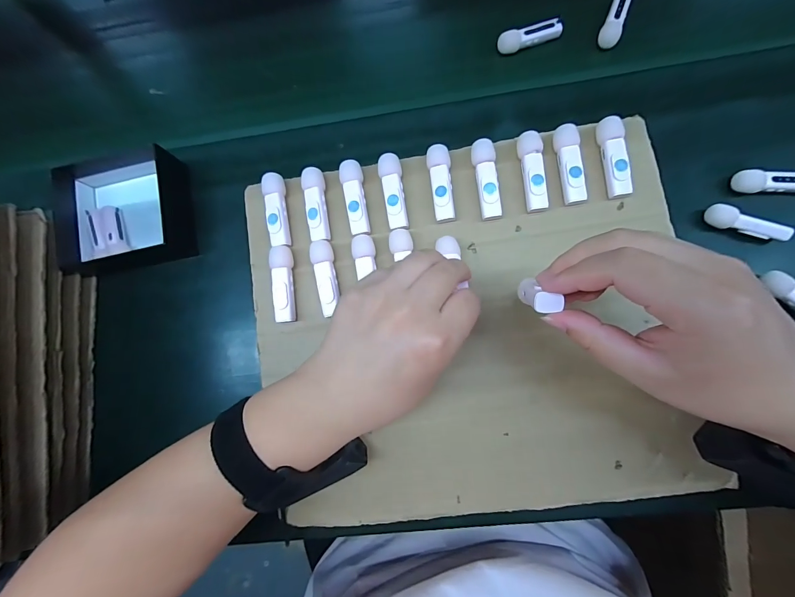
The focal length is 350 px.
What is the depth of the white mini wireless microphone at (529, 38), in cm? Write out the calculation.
Opposite edges: (496, 46), (562, 24)
Actual size across the view ≈ 7.1 cm
Size in pixels = √((562 - 496)² + (46 - 24)²) = 70 px
Depth = focal length × actual size / size in pixels = 350 × 7.1 / 70 = 35.5 cm
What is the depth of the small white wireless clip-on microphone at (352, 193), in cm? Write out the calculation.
Opposite edges: (348, 159), (359, 234)
Actual size across the view ≈ 6.5 cm
Size in pixels = √((359 - 348)² + (234 - 159)²) = 76 px
Depth = focal length × actual size / size in pixels = 350 × 6.5 / 76 = 29.9 cm
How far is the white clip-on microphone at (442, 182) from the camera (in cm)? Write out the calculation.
Opposite edges: (436, 143), (448, 221)
Actual size across the view ≈ 6.6 cm
Size in pixels = √((448 - 436)² + (221 - 143)²) = 79 px
Depth = focal length × actual size / size in pixels = 350 × 6.6 / 79 = 29.2 cm
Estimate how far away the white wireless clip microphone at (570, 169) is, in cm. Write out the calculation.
Opposite edges: (564, 123), (576, 203)
Actual size across the view ≈ 6.6 cm
Size in pixels = √((576 - 564)² + (203 - 123)²) = 81 px
Depth = focal length × actual size / size in pixels = 350 × 6.6 / 81 = 28.5 cm
